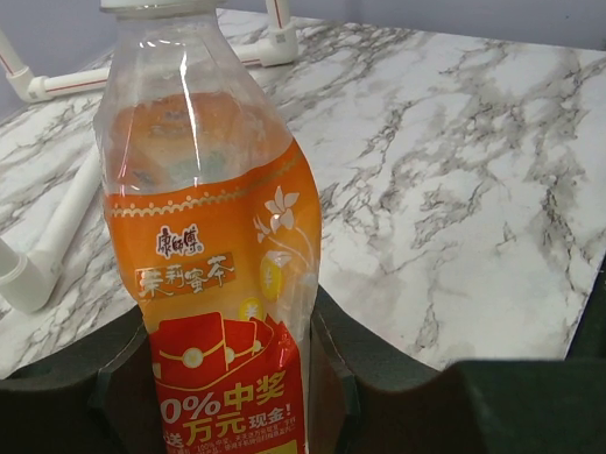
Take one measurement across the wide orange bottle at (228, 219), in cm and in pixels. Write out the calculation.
True size: about 5.3 cm
Edges: (111, 234), (319, 209)
Size in pixels = sqrt((319 - 111)^2 + (234 - 209)^2) = 209 px
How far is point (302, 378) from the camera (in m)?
0.111
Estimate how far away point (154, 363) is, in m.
0.101
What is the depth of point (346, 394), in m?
0.063
